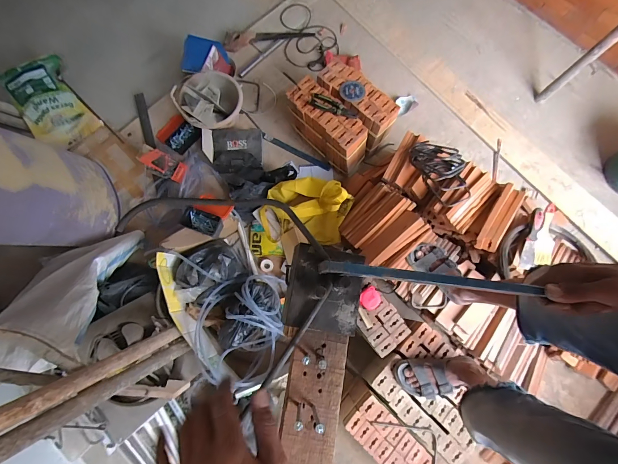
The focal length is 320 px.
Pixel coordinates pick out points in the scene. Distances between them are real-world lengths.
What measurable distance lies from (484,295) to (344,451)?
77.0cm

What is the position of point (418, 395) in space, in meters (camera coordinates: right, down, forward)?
(0.339, 0.508, 0.982)

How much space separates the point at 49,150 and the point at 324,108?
1009 millimetres

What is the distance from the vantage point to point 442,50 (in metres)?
1.54

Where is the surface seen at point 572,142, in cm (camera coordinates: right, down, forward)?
(122.0, -41.6, 146.5)

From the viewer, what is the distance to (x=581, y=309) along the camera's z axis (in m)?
0.37

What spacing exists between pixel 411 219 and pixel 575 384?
94.3 cm

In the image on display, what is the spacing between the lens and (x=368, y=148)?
133.0cm

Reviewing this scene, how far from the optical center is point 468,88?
150.8 cm

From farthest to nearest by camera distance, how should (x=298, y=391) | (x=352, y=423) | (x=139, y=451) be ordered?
(x=139, y=451) > (x=352, y=423) > (x=298, y=391)

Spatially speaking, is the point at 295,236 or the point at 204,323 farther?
the point at 295,236

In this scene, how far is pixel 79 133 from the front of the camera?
1390 mm

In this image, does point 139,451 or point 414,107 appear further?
point 414,107

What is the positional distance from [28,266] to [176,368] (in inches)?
28.57

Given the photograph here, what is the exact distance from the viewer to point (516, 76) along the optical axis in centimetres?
152.6

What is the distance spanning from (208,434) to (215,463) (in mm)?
23

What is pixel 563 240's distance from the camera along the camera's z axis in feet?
3.47

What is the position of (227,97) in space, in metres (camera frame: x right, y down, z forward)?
(-0.340, -0.562, 1.321)

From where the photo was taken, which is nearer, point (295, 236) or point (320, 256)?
point (320, 256)

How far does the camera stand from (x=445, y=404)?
999mm

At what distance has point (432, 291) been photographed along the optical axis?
110.7cm

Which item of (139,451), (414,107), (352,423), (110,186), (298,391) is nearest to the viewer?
(298,391)

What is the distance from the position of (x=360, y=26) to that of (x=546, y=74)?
932 mm
